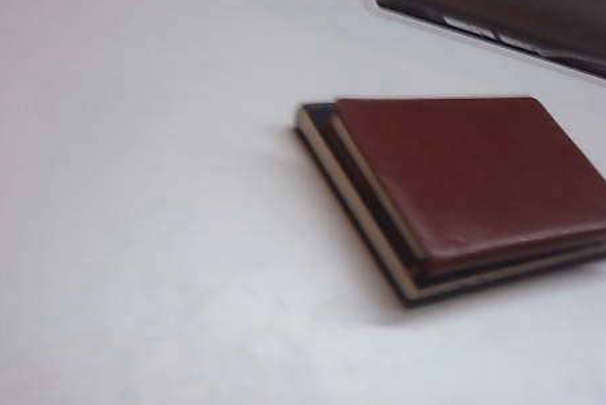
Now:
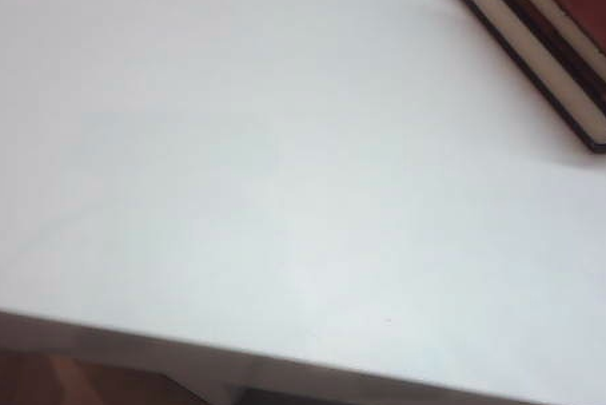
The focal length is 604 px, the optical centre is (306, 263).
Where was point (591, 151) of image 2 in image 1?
[404, 306]
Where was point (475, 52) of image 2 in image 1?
[310, 205]
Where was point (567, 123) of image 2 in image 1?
[387, 276]
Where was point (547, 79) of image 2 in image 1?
[370, 235]
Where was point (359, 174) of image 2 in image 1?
[189, 367]
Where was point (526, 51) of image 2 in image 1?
[354, 205]
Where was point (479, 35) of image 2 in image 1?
[316, 183]
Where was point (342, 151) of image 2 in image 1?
[174, 342]
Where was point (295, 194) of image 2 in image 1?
[125, 402]
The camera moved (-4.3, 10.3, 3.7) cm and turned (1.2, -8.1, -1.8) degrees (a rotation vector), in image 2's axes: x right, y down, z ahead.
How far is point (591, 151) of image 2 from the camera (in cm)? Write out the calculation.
Same point in image 1: (404, 306)
Lens distortion: small
With the camera's turn undone = (404, 306) rotated by (-1.2, 8.1, 1.8) degrees = (493, 325)
Shift in y = 325 − 151 = 174 px
Pixels from centre = 325 − 263 = 62 px
Depth = (focal length × move down − pixels from centre × move ahead) / shift = (604 × 10.3 − 62 × 3.7) / 174 = (6221.2 − 229.4) / 174 = 5991.8 / 174 = 34.4 cm
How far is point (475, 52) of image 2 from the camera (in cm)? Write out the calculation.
Same point in image 1: (310, 205)
Lens distortion: small
With the camera's turn undone = (310, 205) rotated by (-1.2, 8.1, 1.8) degrees = (398, 219)
Shift in y = 219 − 52 = 167 px
Pixels from centre = 219 − 263 = -44 px
Depth = (focal length × move down − pixels from centre × move ahead) / shift = (604 × 10.3 − (-44) × 3.7) / 167 = (6221.2 − (-162.8)) / 167 = 6384 / 167 = 38.2 cm
